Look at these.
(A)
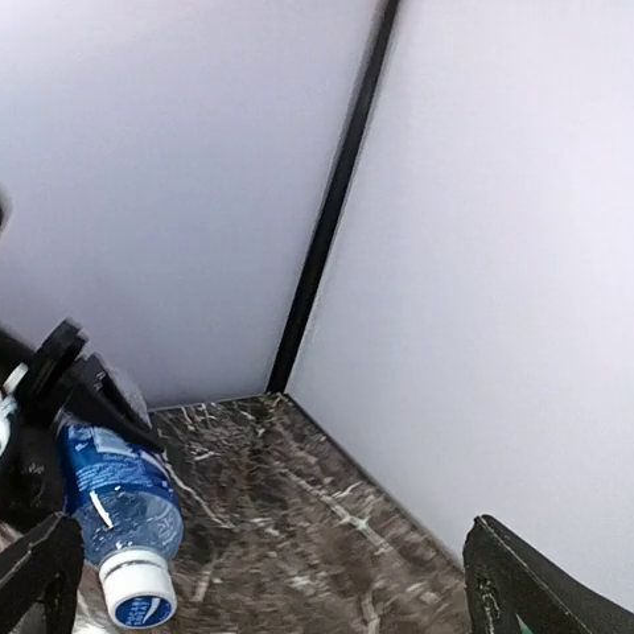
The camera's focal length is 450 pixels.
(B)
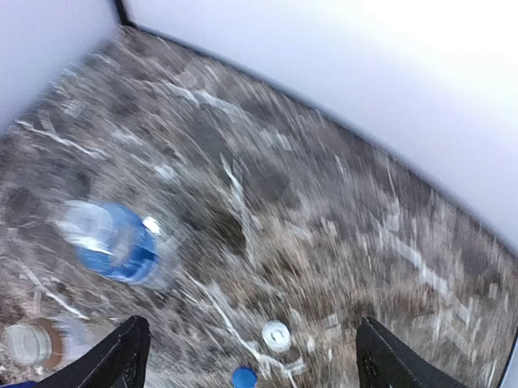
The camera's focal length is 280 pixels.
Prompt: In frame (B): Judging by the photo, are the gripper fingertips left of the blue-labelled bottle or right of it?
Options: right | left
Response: right

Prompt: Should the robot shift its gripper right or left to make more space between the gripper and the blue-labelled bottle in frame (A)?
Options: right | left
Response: right

